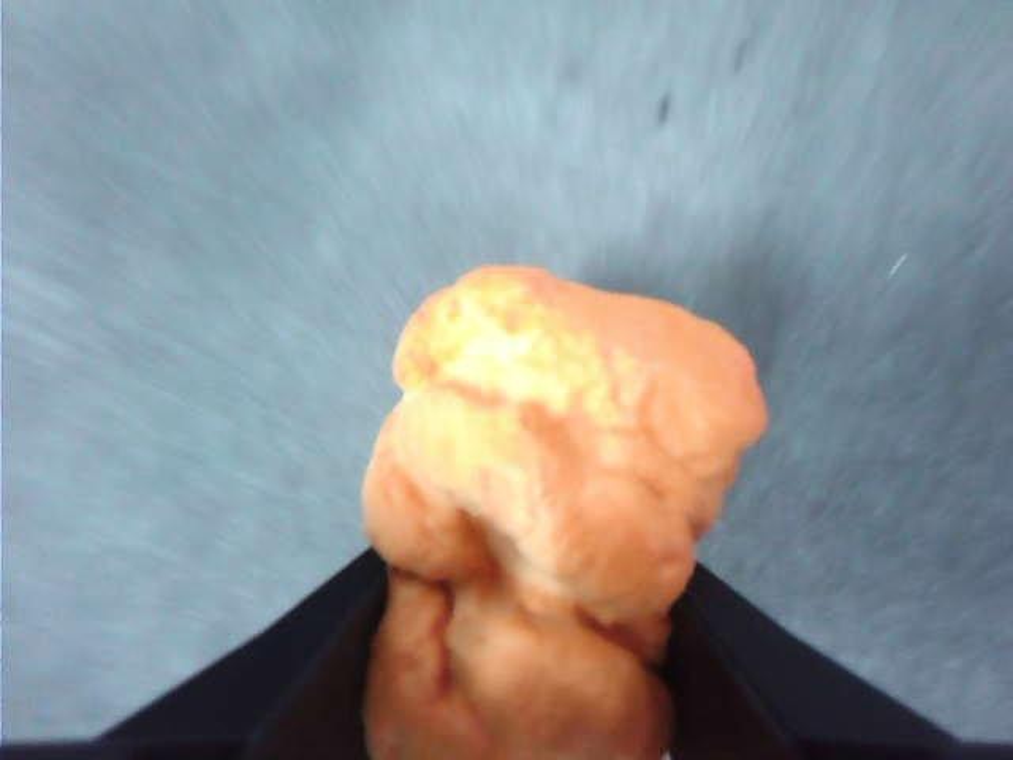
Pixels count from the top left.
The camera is 0.17 meters above the floor.
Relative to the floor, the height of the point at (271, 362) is 0.00 meters.
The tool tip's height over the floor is 0.04 meters.
